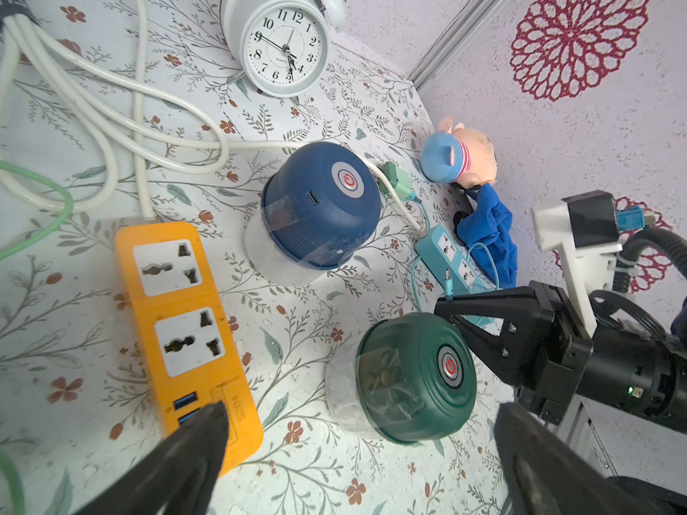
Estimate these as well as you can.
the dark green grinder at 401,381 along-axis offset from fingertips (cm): 7.3
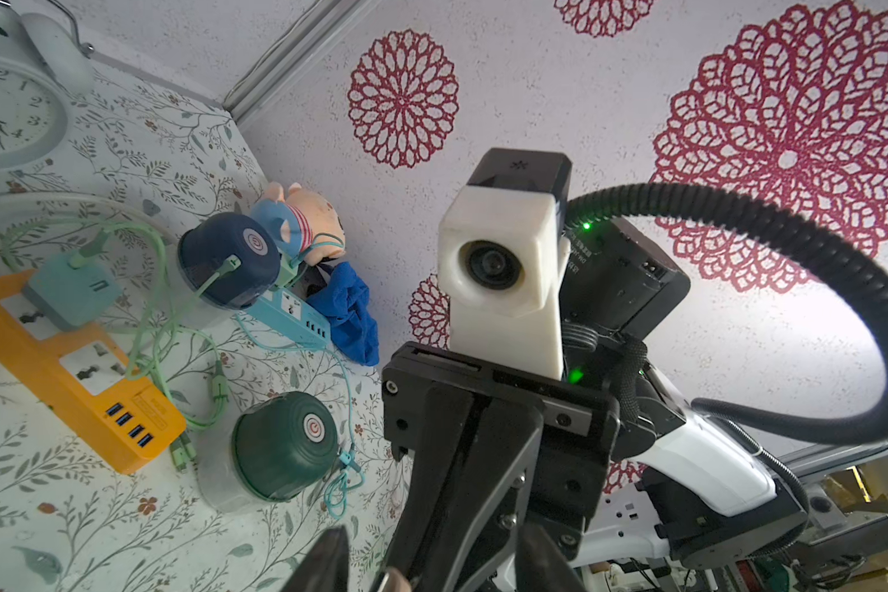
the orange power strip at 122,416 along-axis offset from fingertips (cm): 17.0
